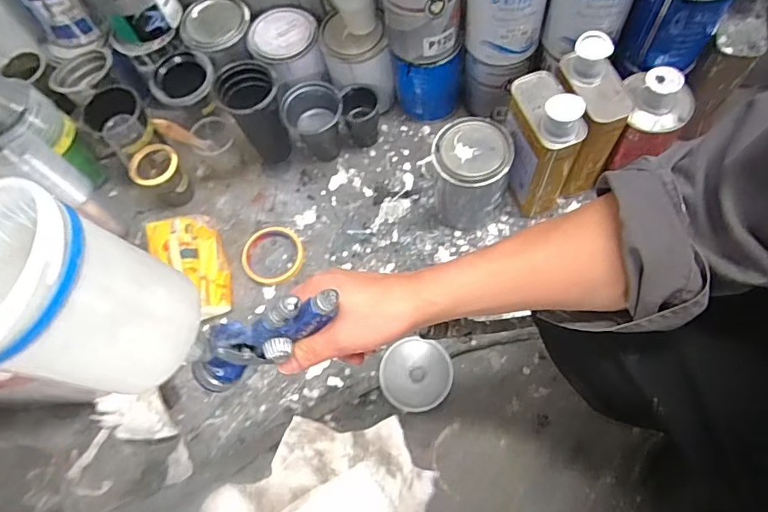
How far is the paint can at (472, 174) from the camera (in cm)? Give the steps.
Opposite edges: (472, 117), (472, 230)
Physical span ≈ 16.2 cm
Apparent span = 230 - 117 = 113 px
Focal length ≈ 500 px
Distance from the camera = focal length × physical span / apparent span = 500 × 16.2 / 113 = 71.7 cm
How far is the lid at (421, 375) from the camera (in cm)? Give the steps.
Opposite edges: (416, 336), (416, 414)
Physical span ≈ 10.5 cm
Apparent span = 414 - 336 = 78 px
Distance from the camera = focal length × physical span / apparent span = 500 × 10.5 / 78 = 67.3 cm
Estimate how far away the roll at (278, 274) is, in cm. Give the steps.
Opposite edges: (240, 256), (305, 256)
Physical span ≈ 9.9 cm
Apparent span = 305 - 240 = 65 px
Distance from the camera = focal length × physical span / apparent span = 500 × 9.9 / 65 = 76.2 cm
